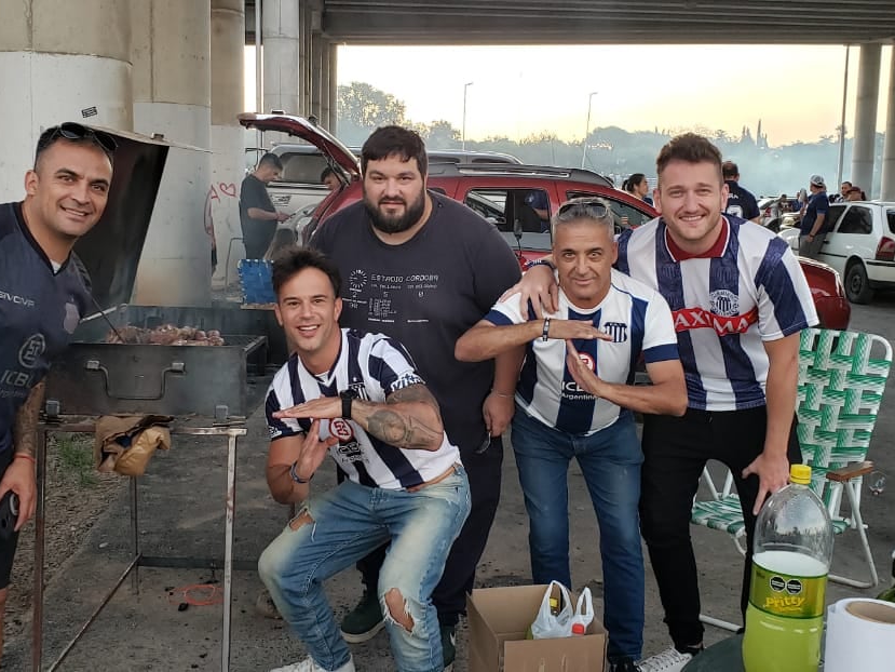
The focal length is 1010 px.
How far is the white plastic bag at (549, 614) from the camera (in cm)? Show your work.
Edges: (552, 581), (552, 638)
Actual span ≈ 16.5 cm
Apparent span = 638 − 581 = 57 px
Distance = focal length × actual span ÷ apparent span = 1010 × 16.5 ÷ 57 = 292.4 cm
